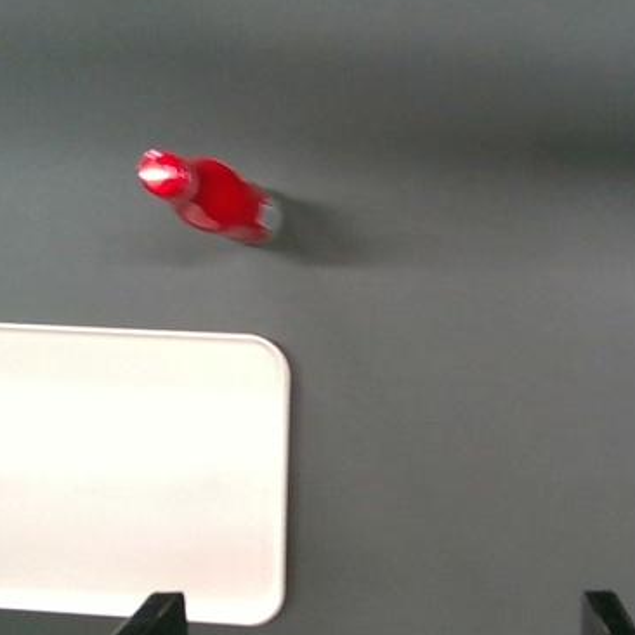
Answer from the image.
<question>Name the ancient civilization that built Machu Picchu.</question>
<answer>The Inca</answer>
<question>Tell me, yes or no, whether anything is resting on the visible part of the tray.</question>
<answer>No, it's empty.</answer>
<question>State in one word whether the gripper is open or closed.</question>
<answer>Open</answer>
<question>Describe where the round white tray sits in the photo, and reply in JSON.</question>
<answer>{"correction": "The white tray is rectangular with rounded corners, not round.", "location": "lower left of the photo"}</answer>
<question>Along the hand's own axes, what displacement gets it to the bottle at pixel (212, 196) (cm)? Just the number. Count right and down and forward as positive.</question>
<answer>-13.4, -13.5, 32.3</answer>
